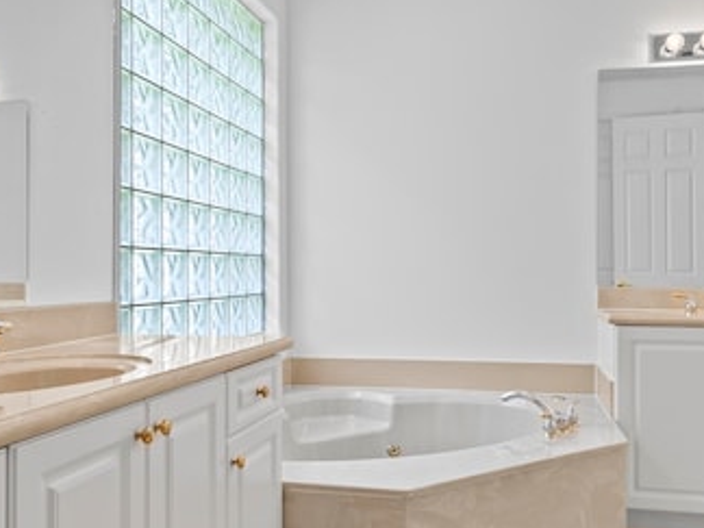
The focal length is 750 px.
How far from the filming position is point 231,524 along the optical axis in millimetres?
1637

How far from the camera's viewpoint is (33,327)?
178cm

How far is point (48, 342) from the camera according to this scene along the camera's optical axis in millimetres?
1830

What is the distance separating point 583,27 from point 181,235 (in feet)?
6.74

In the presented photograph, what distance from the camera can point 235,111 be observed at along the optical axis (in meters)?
3.34

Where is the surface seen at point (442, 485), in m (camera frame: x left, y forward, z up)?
(-0.25, 2.02, -0.61)

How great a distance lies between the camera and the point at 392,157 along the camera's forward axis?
3629 millimetres

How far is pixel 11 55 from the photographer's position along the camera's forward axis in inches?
68.6

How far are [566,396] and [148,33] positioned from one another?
7.44ft

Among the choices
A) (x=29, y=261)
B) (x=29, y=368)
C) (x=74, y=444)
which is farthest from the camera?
(x=29, y=261)

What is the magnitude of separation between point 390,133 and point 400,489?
2074 mm

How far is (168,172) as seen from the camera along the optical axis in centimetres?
277

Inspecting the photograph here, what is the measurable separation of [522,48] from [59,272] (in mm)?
2429

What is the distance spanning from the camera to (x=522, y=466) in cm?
220

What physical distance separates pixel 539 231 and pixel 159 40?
6.07 feet

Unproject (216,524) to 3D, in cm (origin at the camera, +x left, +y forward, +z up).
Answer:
(28, 155, -54)

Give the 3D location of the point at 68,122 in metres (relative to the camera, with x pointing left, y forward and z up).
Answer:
(0.72, 1.95, 0.36)

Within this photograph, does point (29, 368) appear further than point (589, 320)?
No

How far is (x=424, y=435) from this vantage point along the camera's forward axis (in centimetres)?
322

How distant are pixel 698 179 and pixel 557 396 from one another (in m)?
1.14

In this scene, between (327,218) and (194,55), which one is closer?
(194,55)

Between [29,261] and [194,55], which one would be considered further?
[194,55]

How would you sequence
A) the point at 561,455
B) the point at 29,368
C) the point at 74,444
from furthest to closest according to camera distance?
the point at 561,455, the point at 29,368, the point at 74,444
